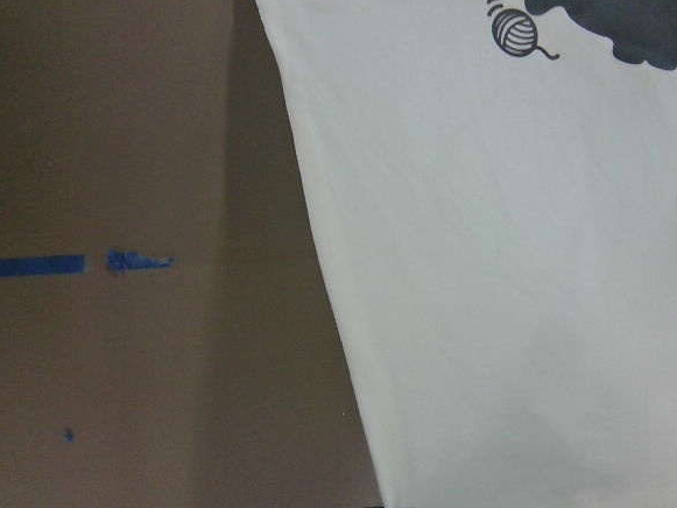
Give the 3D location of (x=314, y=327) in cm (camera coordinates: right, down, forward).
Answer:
(-1.5, 4.5, 32.8)

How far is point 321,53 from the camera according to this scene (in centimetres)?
31.5

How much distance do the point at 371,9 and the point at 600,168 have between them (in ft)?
0.56

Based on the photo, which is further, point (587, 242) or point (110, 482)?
point (587, 242)

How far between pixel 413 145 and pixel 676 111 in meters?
0.18

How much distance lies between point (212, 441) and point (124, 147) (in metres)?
0.18

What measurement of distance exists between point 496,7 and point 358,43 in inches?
3.49

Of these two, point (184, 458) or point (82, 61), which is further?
point (184, 458)

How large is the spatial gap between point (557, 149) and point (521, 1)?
92mm

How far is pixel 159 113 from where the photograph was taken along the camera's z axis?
0.31 meters

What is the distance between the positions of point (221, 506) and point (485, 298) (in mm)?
204

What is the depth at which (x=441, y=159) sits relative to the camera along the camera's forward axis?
32.1 cm

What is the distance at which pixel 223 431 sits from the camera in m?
0.33

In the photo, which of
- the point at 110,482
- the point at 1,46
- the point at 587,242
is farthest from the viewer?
the point at 587,242

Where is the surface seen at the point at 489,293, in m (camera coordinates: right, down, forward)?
(0.095, 0.025, 0.339)

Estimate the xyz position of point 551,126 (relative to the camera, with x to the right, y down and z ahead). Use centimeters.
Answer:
(13.2, -7.9, 33.2)

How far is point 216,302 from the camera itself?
0.32 m

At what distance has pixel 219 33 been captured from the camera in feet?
1.02

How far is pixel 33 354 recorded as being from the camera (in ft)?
1.01

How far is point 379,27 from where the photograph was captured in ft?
1.04

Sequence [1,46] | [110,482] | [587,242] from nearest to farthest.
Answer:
[1,46] → [110,482] → [587,242]

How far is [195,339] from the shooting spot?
321mm

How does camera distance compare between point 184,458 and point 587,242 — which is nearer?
point 184,458
